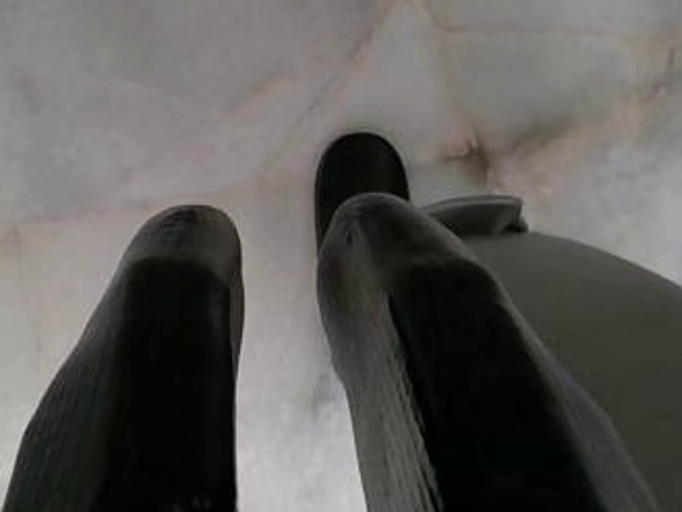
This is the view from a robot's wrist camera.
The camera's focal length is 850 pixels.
**Question:** What is the depth separation between the surface at 413,295 and the surface at 181,50, the farther of the two?
**Answer:** 53.9cm

**Question:** Where along the depth axis is the surface at 195,226, counting from the camera?
**Answer:** 9.1cm

**Question:** From where the camera sits, does the surface at 434,338 lie nearer than the surface at 3,195?
**Answer:** Yes

